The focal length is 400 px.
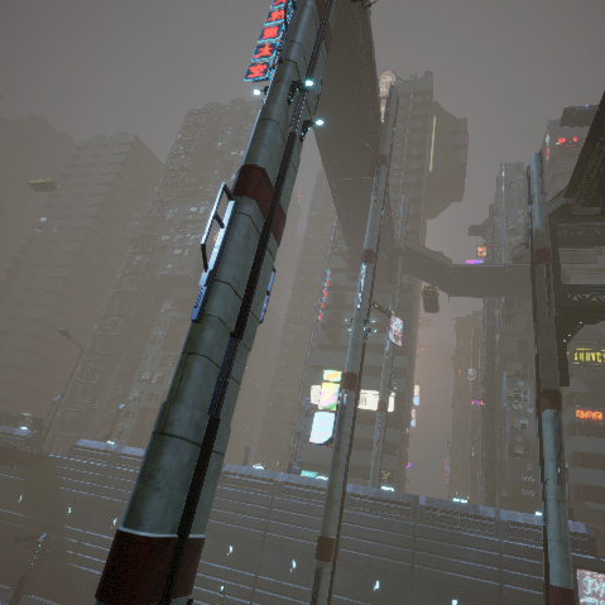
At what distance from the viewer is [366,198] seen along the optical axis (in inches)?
1664

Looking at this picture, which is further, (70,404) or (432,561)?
(70,404)

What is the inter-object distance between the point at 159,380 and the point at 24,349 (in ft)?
99.9

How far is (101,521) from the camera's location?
121 ft

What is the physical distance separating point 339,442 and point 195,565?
14386 mm

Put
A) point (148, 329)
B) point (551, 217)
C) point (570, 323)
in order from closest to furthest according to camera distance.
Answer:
point (570, 323), point (551, 217), point (148, 329)

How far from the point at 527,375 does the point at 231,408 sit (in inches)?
1703

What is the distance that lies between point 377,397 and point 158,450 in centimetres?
4138

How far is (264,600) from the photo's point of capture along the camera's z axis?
29.7m

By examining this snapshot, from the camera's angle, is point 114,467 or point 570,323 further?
point 114,467

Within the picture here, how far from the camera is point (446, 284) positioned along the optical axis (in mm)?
48021

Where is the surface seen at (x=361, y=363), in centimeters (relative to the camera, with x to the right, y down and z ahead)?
(374, 386, 2505)

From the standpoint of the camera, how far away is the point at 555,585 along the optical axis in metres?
16.4

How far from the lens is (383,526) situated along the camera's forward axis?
1185 inches

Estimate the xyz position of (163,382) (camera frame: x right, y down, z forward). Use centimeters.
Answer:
(-2077, 1207, 6006)

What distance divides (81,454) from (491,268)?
48.2 meters

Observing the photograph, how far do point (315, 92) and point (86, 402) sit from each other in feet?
198

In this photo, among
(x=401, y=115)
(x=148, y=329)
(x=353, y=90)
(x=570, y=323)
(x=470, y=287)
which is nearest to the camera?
(x=570, y=323)

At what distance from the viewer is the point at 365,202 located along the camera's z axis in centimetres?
4275

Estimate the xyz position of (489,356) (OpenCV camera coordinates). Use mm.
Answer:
(22155, 6532, 47054)

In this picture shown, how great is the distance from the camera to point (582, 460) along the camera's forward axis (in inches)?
1454

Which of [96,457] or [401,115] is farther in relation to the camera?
[401,115]

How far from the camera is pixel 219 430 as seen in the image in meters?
9.12
